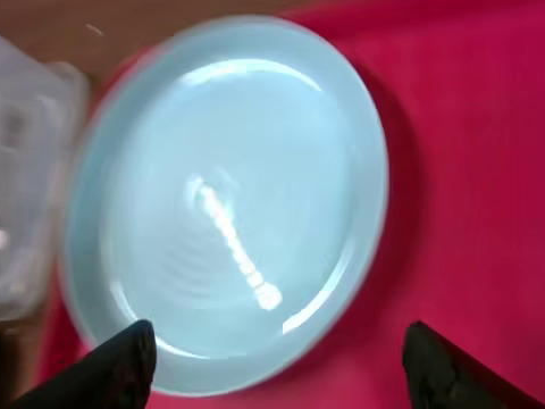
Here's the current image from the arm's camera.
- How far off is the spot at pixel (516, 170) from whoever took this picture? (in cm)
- ~14.1 cm
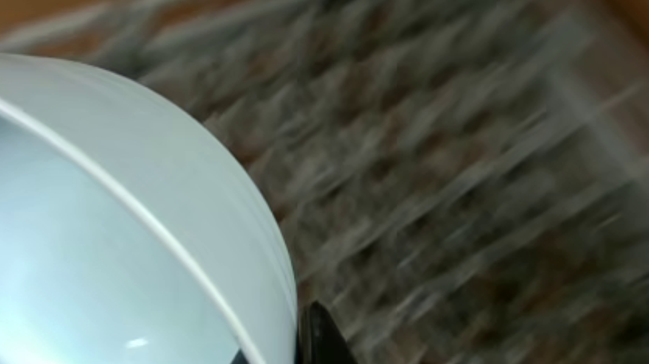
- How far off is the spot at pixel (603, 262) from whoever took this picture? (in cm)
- ~40.6 cm
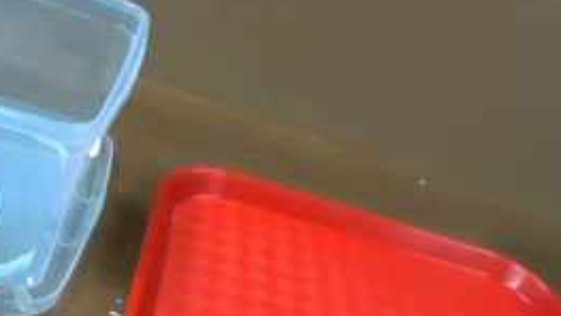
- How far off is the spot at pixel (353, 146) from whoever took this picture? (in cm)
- ~63.6 cm
